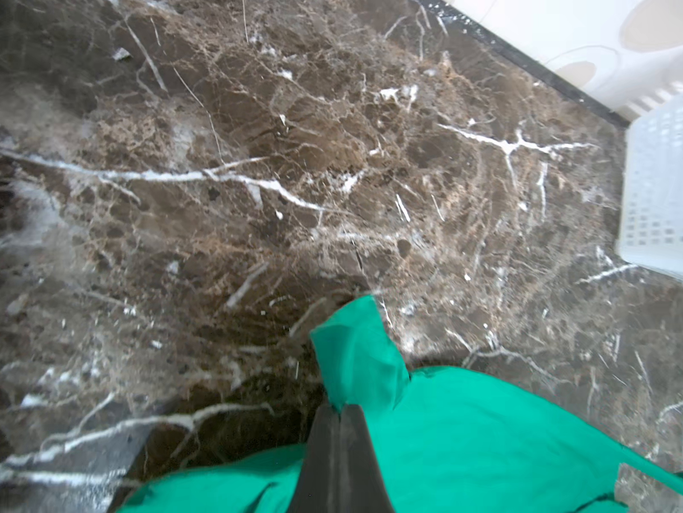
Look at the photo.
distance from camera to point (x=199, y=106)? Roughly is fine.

Around 20 cm.

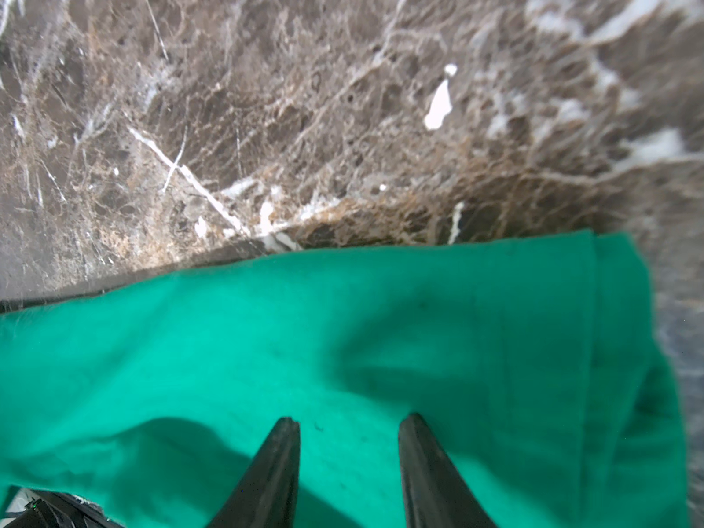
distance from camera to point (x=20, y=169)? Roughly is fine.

Around 21 cm.

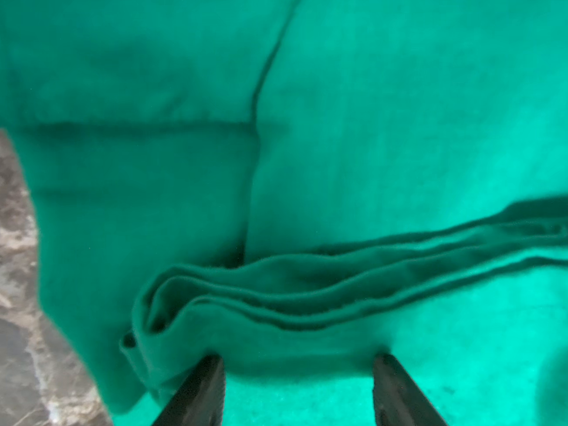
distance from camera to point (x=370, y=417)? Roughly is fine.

Around 10 cm.

